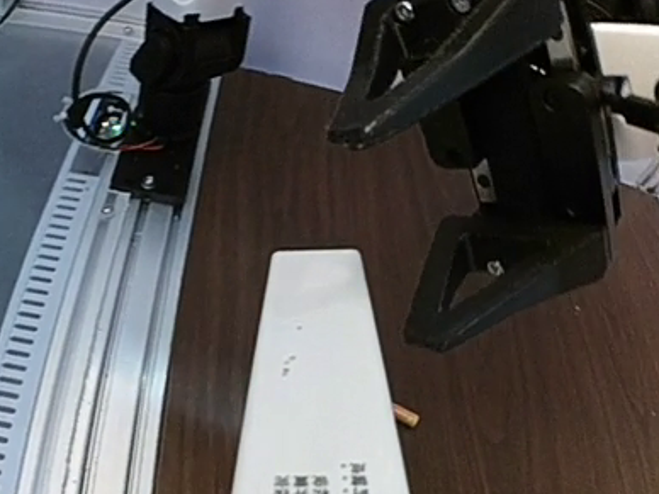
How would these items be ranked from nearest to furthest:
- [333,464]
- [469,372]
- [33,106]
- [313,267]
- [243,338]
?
[333,464] < [313,267] < [243,338] < [469,372] < [33,106]

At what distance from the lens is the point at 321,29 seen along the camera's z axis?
0.686 meters

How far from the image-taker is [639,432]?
0.506 meters

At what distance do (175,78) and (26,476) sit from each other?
1.082 ft

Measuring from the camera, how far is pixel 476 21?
0.479ft

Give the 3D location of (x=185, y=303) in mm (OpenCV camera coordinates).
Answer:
(-112, 43, 438)

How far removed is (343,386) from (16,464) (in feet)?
1.011

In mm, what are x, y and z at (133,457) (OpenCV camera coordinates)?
(-129, 137, 346)

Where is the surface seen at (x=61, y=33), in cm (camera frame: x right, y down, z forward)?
(-31.8, -26.3, 61.3)

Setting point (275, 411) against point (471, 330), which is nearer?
point (275, 411)

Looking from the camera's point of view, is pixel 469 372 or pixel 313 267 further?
pixel 469 372

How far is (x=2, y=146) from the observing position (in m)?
0.475

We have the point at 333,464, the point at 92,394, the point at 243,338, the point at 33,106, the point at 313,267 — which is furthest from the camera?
the point at 33,106

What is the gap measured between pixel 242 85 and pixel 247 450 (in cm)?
60.9

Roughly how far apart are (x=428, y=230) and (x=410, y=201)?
4.1 centimetres

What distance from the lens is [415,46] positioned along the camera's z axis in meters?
0.177

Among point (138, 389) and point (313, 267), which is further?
point (138, 389)

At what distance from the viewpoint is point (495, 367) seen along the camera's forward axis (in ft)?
1.636

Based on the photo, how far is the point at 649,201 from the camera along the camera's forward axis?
827mm

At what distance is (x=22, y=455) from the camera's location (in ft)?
1.041

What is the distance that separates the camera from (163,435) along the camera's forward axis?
0.365m

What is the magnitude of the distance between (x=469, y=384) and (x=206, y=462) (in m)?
0.235

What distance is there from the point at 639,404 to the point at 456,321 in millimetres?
482
